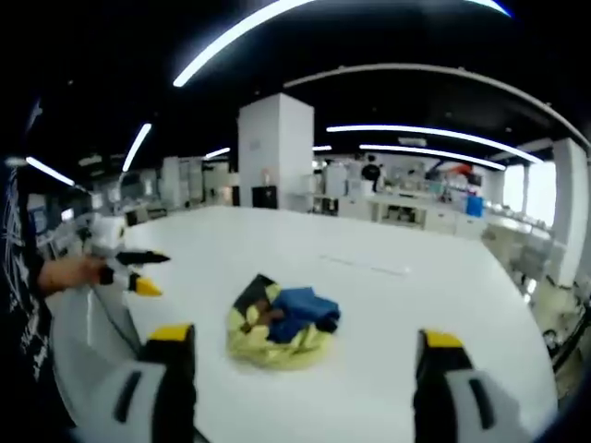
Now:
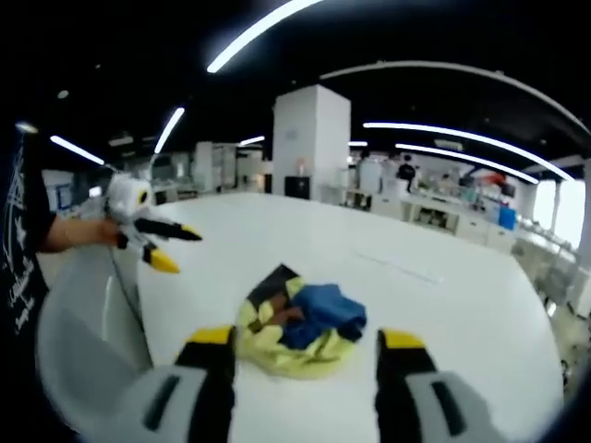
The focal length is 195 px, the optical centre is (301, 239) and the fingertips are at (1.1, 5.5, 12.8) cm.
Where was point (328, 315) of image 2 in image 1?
[306, 313]
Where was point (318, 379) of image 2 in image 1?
[304, 368]
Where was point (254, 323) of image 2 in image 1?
[244, 326]
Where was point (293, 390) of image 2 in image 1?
[284, 379]
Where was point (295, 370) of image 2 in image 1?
[285, 361]
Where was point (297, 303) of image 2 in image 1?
[278, 305]
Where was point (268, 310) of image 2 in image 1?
[254, 313]
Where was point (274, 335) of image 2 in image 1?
[262, 333]
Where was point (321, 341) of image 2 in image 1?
[302, 334]
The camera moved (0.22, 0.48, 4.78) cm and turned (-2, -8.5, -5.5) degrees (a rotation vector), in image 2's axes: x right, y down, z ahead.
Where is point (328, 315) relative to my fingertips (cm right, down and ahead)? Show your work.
In image 1: (306, 313)
Lens distortion: small
Without the rotation = (306, 313) rotated by (2, 8.5, 5.5) degrees = (328, 308)
Parallax in y = 308 − 315 = -7 px, too small to triangulate
Depth by eye ≈ 25.6 cm
Right of the camera ≈ 3.8 cm
Down from the camera ≈ 10.7 cm
Offset = (right, down, depth) − fingertips = (3.8, 10.7, 25.6) − (1.1, 5.5, 12.8) = (2.7, 5.2, 12.8) cm
Between the fingers? no
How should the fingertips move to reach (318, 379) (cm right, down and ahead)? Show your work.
In image 1: (304, 368)
Lens distortion: too large to triangulate
Depth by eye ≈ 19.8 cm
Right of the camera ≈ 2.0 cm
Down from the camera ≈ 17.7 cm
Offset = (right, down, depth) − fingertips = (2.0, 17.7, 19.8) − (1.1, 5.5, 12.8) = (0.9, 12.2, 7.0) cm
Between the fingers? no
